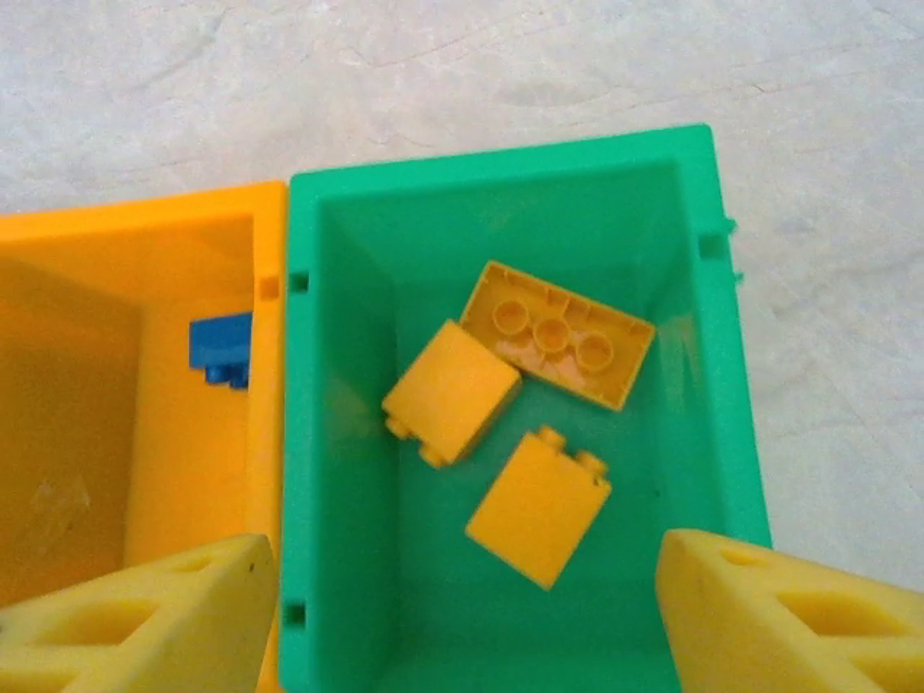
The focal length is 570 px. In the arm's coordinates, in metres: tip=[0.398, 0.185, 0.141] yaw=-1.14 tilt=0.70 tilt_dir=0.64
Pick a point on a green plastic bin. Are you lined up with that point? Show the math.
Green plastic bin: pixel (325, 478)
Going straight down, the gripper lands at: (513, 521)
Error right in the picture ≈ -0.047 m
Error up in the picture ≈ 0.014 m
Picture right, in the arm's axes = (cos(yaw), sin(yaw)) = (cos(-1.14), sin(-1.14)) = (0.418, -0.909)
Picture up, in the arm's axes = (-sin(yaw), cos(yaw)) = (0.909, 0.418)
Move = error right · picture right + error up · picture up = -0.047 · (0.418, -0.909) + 0.014 · (0.909, 0.418) = (-0.007, 0.049) m
Goal = tip + move = (0.398, 0.185) + (-0.007, 0.049) = (0.391, 0.234) m
Length of the move = √((-0.007)² + 0.049²) = 0.049 m
Lined up (within 0.02 m)? 0.049 ≥ 0.02, so no
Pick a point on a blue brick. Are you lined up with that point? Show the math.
Blue brick: pixel (221, 351)
Going straight down, the gripper lands at: (513, 521)
Error right in the picture ≈ -0.108 m
Error up in the picture ≈ 0.060 m
Picture right, in the arm's axes = (cos(yaw), sin(yaw)) = (cos(-1.14), sin(-1.14)) = (0.418, -0.909)
Picture up, in the arm's axes = (-sin(yaw), cos(yaw)) = (0.909, 0.418)
Move = error right · picture right + error up · picture up = -0.108 · (0.418, -0.909) + 0.060 · (0.909, 0.418) = (0.009, 0.123) m
Goal = tip + move = (0.398, 0.185) + (0.009, 0.123) = (0.407, 0.308) m
Length of the move = √(0.009² + 0.123²) = 0.123 m
Lined up (within 0.02 m)? 0.123 ≥ 0.02, so no
